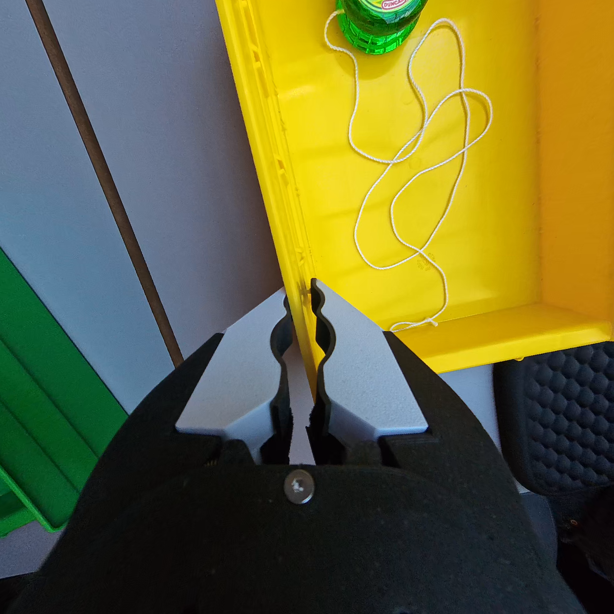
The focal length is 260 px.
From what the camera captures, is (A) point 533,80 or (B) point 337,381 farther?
(A) point 533,80

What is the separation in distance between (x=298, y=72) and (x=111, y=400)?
32.1 cm

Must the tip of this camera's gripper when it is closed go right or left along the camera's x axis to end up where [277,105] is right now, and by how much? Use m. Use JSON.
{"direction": "left", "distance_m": 0.019}

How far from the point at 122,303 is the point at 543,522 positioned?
54.4 cm

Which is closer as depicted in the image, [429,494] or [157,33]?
[429,494]

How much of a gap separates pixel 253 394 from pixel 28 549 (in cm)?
46.9

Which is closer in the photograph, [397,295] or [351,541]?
[351,541]

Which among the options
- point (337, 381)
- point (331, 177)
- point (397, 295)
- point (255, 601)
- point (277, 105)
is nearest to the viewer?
point (255, 601)

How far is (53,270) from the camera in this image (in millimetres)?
228

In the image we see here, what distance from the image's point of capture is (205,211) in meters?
0.209

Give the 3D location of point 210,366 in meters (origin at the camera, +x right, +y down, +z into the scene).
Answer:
(-0.031, 0.019, 0.082)

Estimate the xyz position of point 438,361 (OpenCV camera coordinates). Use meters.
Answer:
(0.095, 0.039, 0.187)

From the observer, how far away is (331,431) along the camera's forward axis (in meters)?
0.077

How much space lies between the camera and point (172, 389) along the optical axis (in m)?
0.074

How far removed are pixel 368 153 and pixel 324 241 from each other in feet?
0.232

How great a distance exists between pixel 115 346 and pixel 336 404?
10.12 inches

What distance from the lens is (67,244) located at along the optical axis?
22.2cm

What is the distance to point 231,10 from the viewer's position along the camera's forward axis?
0.099m

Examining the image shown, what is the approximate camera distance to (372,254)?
0.685 feet

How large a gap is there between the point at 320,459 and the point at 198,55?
0.352 m

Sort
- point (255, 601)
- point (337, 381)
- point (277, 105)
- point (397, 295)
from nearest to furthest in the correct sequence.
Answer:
1. point (255, 601)
2. point (337, 381)
3. point (277, 105)
4. point (397, 295)

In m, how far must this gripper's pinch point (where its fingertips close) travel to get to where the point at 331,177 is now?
0.096

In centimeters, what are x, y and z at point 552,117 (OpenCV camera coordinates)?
(16.9, -13.1, 17.7)

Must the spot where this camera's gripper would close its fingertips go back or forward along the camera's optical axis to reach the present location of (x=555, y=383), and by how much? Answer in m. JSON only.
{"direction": "forward", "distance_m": 0.066}

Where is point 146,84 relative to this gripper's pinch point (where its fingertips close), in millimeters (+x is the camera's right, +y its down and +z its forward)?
(-117, -149, 37)

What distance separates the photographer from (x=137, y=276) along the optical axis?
229 mm

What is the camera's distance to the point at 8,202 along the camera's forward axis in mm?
215
